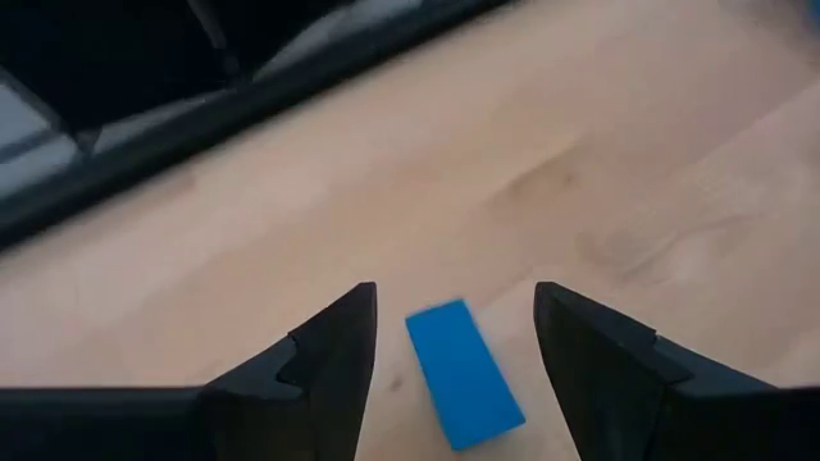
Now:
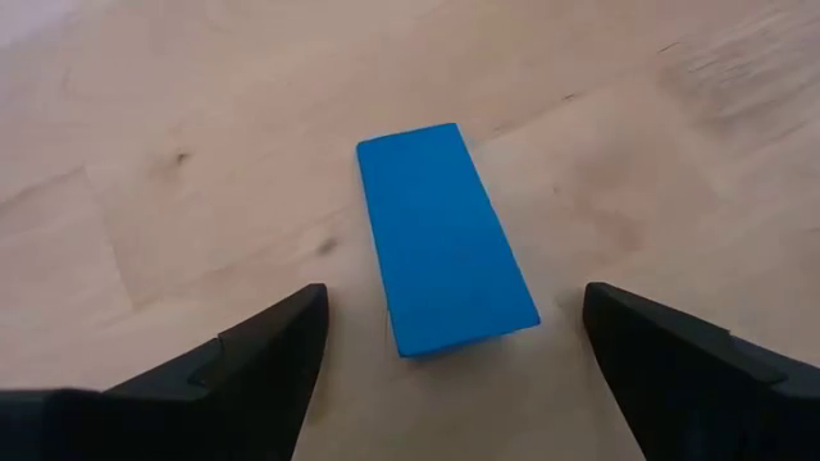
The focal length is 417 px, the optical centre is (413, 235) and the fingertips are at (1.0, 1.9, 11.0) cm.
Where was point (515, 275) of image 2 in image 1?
[507, 393]
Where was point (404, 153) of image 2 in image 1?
[435, 323]
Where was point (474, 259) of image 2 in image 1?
[483, 387]
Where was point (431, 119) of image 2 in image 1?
[447, 296]
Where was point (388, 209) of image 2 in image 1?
[432, 362]
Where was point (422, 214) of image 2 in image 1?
[451, 363]
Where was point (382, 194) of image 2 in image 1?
[427, 352]
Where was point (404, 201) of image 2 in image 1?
[440, 356]
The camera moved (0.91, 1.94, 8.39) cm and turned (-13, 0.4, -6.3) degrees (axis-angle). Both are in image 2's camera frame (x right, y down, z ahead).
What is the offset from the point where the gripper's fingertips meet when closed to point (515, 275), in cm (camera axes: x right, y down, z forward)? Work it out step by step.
Match in image 1: (507, 393)
Lens distortion: small
With the camera's turn undone = (507, 393) rotated by (13, -0.4, 6.3) degrees = (487, 300)
Parallax in x = 487 - 515 = -28 px
Pixels from centre = 487 - 413 = 74 px
Depth = (focal length · move right - pixels from centre · move ahead) / parallax = (417 · 0.91 - 74 · 8.39) / (-28) = (379.47 - 620.86) / (-28) = -241.39 / (-28) = 8.6 cm
Right of the camera = (x - centre x) · depth / focal length = (515 - 413) · 8.6 / 417 = 2.1 cm
Down from the camera = (y - centre y) · depth / focal length = (275 - 235) · 8.6 / 417 = 0.8 cm
Offset = (right, down, depth) - fingertips = (2.1, 0.8, 8.6) - (1.0, 1.9, 11.0) = (1.1, -1.1, -2.4) cm
Would the fingertips close on that exact spot? maybe
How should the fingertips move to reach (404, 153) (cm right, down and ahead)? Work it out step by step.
Match in image 1: (435, 323)
Lens distortion: small
With the camera's turn undone = (435, 323) rotated by (13, -0.4, 6.3) degrees = (427, 229)
Parallax in y = 229 - 153 = 76 px
Pixels from centre = 229 - 235 = -6 px
Depth = (focal length · move down - pixels from centre · move ahead) / parallax = (417 · 1.94 - (-6) · 8.39) / 76 = (808.98 - (-50.34)) / 76 = 859.32 / 76 = 11.3 cm
Right of the camera = (x - centre x) · depth / focal length = (404 - 413) · 11.3 / 417 = -0.2 cm
Down from the camera = (y - centre y) · depth / focal length = (153 - 235) · 11.3 / 417 = -2.2 cm
Offset = (right, down, depth) - fingertips = (-0.2, -2.2, 11.3) - (1.0, 1.9, 11.0) = (-1.2, -4.1, 0.3) cm
Would the fingertips close on that exact spot? no
